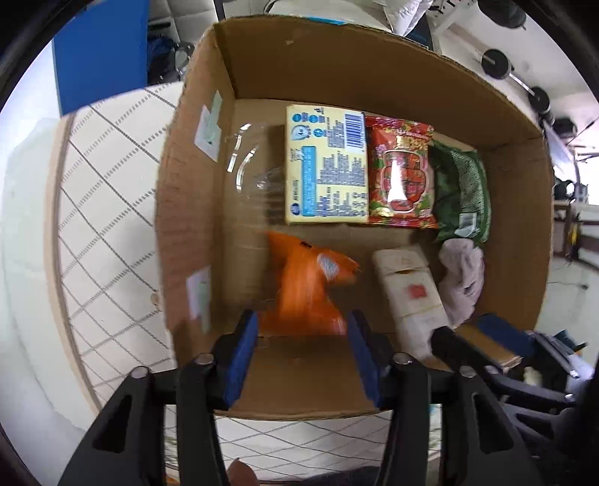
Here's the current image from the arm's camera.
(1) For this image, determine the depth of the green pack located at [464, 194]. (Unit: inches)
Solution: 7.3in.
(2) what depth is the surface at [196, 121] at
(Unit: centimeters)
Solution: 11.3cm.
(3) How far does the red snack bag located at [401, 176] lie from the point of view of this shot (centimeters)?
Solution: 18.6cm.
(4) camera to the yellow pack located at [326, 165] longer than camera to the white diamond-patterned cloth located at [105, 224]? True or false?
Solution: False.
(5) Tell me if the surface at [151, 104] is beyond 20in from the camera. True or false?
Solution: False.
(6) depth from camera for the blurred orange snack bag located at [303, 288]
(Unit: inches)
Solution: 6.1in.
